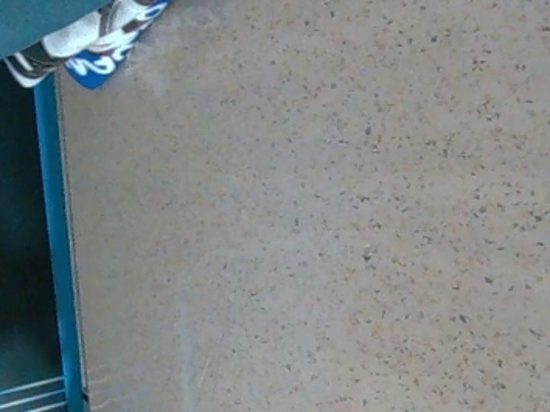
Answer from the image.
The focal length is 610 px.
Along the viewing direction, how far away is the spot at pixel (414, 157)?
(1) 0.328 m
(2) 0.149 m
1
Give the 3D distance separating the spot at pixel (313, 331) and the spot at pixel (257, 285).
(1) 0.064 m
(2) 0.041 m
1
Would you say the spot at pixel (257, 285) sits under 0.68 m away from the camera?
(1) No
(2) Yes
2
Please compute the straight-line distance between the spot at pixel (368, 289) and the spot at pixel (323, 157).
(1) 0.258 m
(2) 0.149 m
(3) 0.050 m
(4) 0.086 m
4
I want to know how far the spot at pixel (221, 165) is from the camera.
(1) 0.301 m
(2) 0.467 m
2
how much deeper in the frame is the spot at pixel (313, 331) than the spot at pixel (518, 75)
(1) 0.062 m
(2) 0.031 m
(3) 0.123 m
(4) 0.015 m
3
